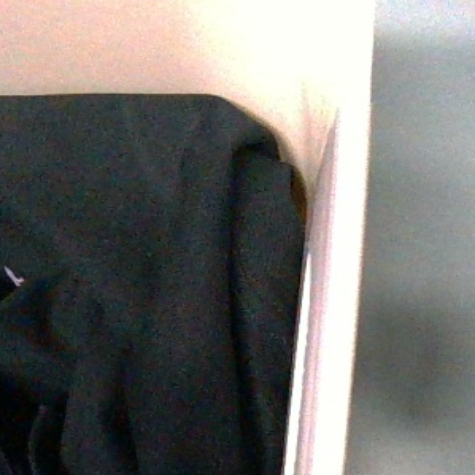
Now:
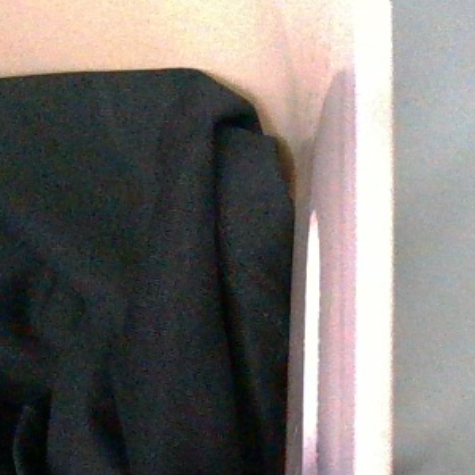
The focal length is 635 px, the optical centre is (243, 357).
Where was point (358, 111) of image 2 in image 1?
moved
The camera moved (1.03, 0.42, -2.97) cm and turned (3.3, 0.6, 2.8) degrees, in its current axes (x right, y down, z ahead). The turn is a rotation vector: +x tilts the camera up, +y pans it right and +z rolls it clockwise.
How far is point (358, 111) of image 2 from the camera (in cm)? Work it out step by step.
In image 1: it moved, so can't triangulate
Depth: about 6.7 cm
